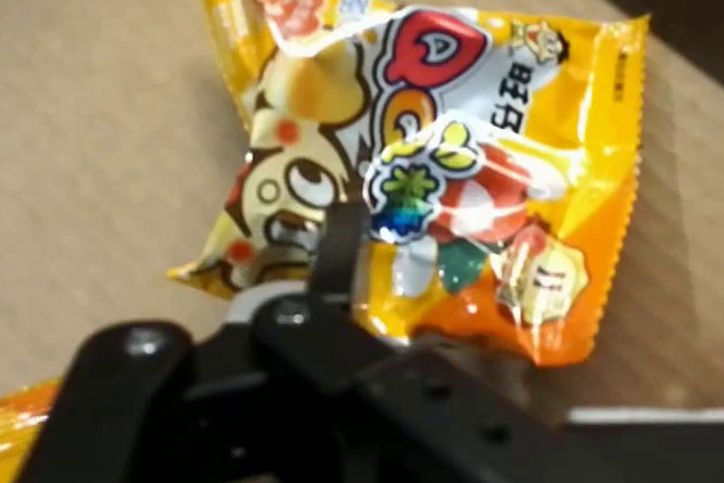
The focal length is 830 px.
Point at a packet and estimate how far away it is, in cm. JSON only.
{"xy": [452, 115], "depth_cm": 18.6}
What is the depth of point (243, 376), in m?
0.110
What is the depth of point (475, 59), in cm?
18.9
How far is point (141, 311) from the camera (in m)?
0.208
